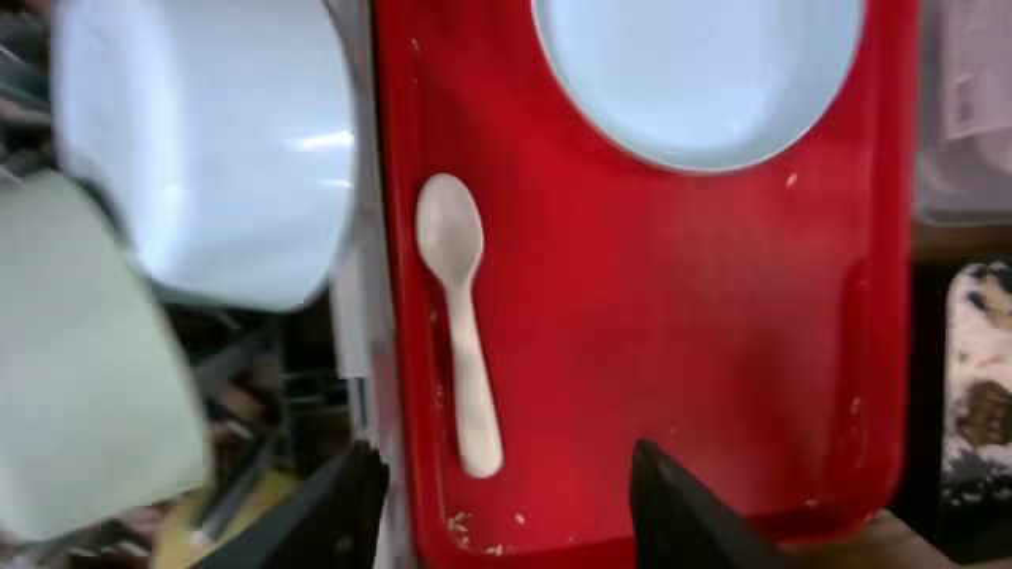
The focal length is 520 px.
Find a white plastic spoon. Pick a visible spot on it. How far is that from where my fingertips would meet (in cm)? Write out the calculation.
Where the fingertips would meet: pixel (501, 467), depth ≈ 9.5 cm
White plastic spoon: pixel (464, 342), depth ≈ 26.0 cm
Ahead = object depth - fingertip depth = 26.0 - 9.5 = 16.5 cm
Right of the fingertips ≈ -2.1 cm
Down from the fingertips ≈ -0.5 cm
Straight-line distance = sqrt(ahead^2 + right^2 + down^2) = sqrt(16.5^2 + (-2.1)^2 + (-0.5)^2) = 16.6 cm
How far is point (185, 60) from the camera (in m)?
0.13
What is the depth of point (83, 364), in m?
0.14
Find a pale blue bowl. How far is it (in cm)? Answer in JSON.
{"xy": [215, 143], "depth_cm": 13.0}
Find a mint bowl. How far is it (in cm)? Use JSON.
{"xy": [87, 364], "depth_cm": 13.8}
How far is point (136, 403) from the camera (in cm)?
14.4
